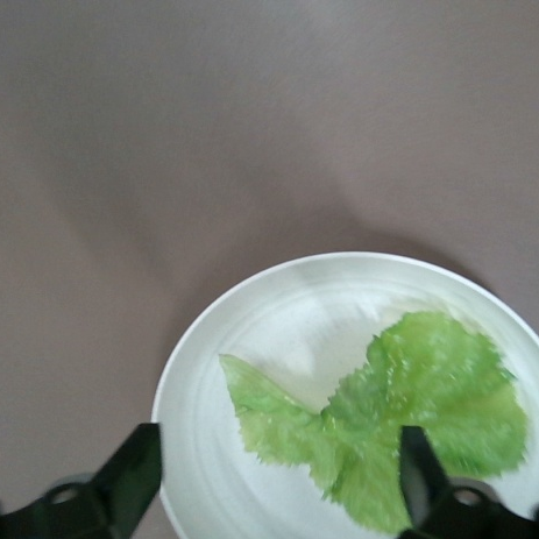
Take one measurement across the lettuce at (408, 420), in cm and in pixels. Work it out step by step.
Physical size ≈ 14.5 cm
Endpoints: (258, 455), (515, 397)
Size in the image = √((515 - 258)² + (455 - 397)²) = 263 px
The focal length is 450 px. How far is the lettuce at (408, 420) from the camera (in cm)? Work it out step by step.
Depth = focal length · physical size / size in the image = 450 · 14.5 / 263 = 24.8 cm
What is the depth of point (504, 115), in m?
0.226
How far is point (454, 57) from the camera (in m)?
0.224
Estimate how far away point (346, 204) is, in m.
0.244
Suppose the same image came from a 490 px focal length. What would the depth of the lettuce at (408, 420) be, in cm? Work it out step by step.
Depth = focal length · physical size / size in the image = 490 · 14.5 / 263 = 27.0 cm
